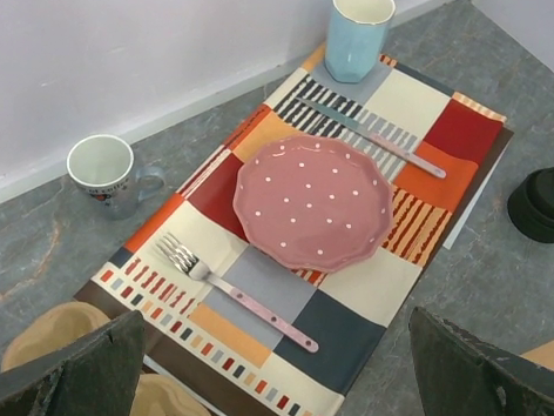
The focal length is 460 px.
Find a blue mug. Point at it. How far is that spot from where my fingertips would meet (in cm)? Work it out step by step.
Where the fingertips would meet: pixel (277, 321), depth ≈ 14.9 cm
Blue mug: pixel (363, 6), depth ≈ 61.7 cm
Forward = object depth - fingertip depth = 61.7 - 14.9 = 46.8 cm
Right of the fingertips ≈ 11.1 cm
Down from the fingertips ≈ -36.5 cm
Total distance = √(forward² + right² + down²) = √(46.8² + 11.1² + (-36.5)²) = 60.4 cm
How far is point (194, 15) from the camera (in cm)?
55.4
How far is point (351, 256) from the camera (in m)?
0.546
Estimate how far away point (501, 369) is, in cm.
9.3
